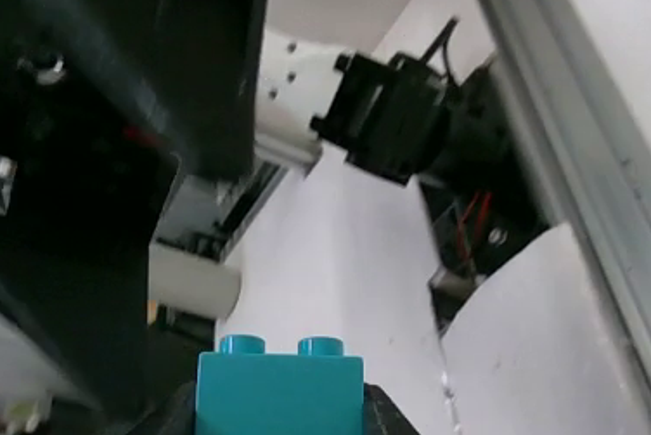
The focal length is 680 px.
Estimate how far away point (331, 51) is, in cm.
48.7
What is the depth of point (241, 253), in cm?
103.5
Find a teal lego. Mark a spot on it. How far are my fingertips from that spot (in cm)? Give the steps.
Where the fingertips would meet: at (282, 396), depth ≈ 14.9 cm
Teal lego: at (269, 409), depth ≈ 12.6 cm
Ahead = object depth - fingertip depth = 12.6 - 14.9 = -2.3 cm
Right of the fingertips ≈ -0.2 cm
Down from the fingertips ≈ 0.0 cm
Distance = sqrt(ahead^2 + right^2 + down^2) = sqrt((-2.3)^2 + (-0.2)^2 + 0.0^2) = 2.3 cm
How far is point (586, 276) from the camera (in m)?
0.437
